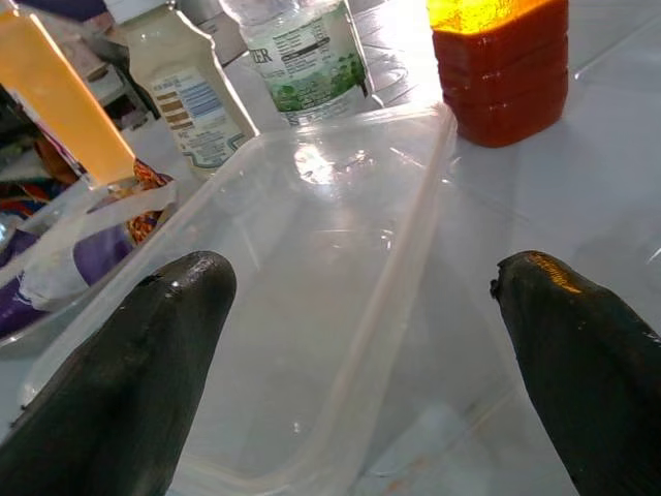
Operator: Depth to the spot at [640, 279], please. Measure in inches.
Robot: It's roughly 5.1 in from the lens.
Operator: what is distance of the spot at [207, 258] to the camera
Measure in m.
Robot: Maybe 0.098 m.
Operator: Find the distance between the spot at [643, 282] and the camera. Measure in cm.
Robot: The depth is 12.8 cm.
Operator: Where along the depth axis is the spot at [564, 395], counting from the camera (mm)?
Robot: About 74 mm.
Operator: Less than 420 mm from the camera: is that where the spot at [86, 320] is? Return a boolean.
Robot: True
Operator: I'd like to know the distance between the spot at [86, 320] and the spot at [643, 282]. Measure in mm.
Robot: Approximately 224 mm.
